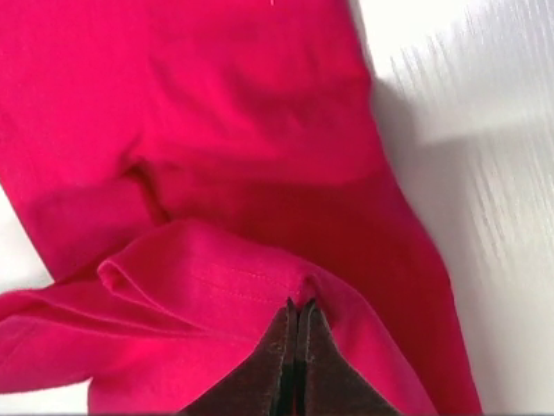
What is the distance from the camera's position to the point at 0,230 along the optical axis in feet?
1.166

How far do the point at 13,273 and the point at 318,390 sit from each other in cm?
34.2

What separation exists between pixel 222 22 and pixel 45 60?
96 mm

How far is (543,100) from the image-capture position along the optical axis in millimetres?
175

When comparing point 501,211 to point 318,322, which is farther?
point 501,211

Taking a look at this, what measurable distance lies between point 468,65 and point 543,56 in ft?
0.078

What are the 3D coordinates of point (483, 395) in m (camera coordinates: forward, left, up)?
(0.235, -0.094, -0.085)

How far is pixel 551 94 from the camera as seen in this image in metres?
0.173

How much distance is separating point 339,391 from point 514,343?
161 mm

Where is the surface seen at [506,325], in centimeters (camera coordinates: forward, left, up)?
(21.4, -9.4, -4.8)

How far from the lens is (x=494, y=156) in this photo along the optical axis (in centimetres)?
18.9

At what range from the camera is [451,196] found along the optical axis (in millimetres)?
203

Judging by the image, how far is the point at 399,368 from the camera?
0.194 metres

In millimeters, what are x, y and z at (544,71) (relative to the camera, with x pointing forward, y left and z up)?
(171, -86, 44)

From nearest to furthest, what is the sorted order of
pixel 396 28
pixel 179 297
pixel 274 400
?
pixel 274 400
pixel 396 28
pixel 179 297

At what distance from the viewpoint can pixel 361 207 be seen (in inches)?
8.38

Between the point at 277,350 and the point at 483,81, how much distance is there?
124 mm

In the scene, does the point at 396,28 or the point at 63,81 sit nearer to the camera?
the point at 396,28

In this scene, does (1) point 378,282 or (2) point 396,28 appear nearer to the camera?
(2) point 396,28

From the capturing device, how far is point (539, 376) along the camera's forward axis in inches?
8.53

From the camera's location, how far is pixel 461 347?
0.219 metres

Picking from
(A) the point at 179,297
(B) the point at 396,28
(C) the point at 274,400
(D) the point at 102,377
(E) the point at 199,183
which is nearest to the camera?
(C) the point at 274,400

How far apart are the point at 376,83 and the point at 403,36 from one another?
1.9cm
